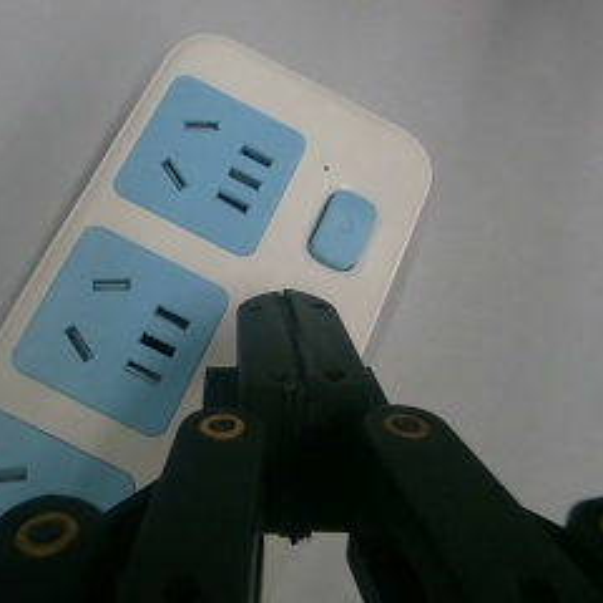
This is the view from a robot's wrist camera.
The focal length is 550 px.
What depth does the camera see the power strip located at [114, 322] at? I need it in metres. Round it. About 0.11 m.
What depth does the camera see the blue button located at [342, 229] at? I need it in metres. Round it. About 0.12 m.
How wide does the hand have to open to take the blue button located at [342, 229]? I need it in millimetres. About 12 mm.
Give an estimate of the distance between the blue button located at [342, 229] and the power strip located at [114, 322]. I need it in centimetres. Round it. About 5 cm.
